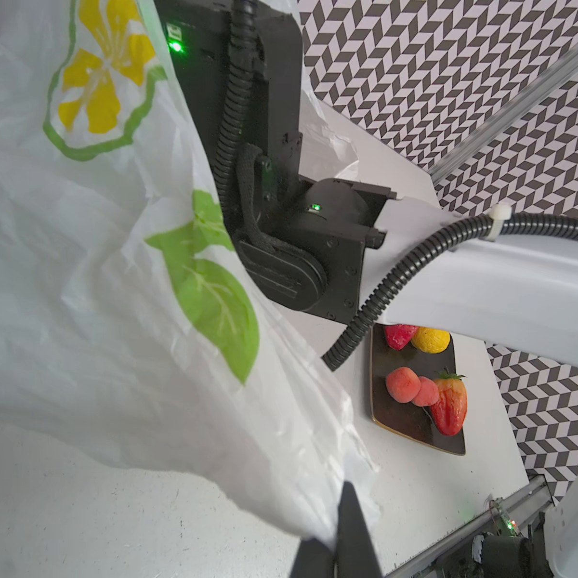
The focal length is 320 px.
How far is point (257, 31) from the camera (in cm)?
11.0
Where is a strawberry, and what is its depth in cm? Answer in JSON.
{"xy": [450, 410], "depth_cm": 46.1}
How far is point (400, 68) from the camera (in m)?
0.64
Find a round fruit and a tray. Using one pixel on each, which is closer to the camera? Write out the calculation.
Round fruit: at (430, 346), depth ≈ 48.9 cm
Tray: at (401, 418), depth ≈ 43.6 cm
Comparison: 43.6 < 48.9
Closer: tray
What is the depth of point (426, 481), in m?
0.44
